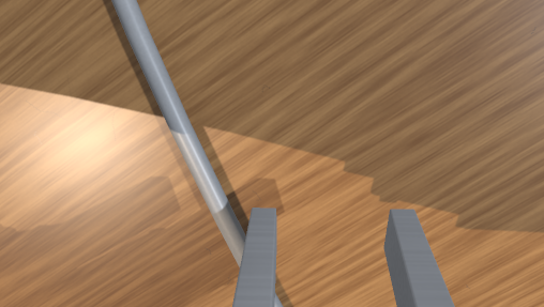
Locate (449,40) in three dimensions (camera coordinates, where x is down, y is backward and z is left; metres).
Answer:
(-0.032, -0.139, -0.051)

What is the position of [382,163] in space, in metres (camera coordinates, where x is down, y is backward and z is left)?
(0.003, -0.149, -0.034)

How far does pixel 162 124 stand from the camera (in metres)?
0.154

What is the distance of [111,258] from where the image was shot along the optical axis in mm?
167

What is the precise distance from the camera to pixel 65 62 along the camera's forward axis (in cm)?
15.2

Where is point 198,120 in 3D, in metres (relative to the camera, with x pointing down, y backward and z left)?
(-0.010, -0.152, 0.023)

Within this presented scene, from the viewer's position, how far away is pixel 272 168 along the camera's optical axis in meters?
0.153

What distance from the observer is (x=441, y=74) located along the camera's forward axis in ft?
0.464

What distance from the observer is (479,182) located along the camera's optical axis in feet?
0.485

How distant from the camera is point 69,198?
0.163 meters

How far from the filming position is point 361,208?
6.05 inches

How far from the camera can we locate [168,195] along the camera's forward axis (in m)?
0.159
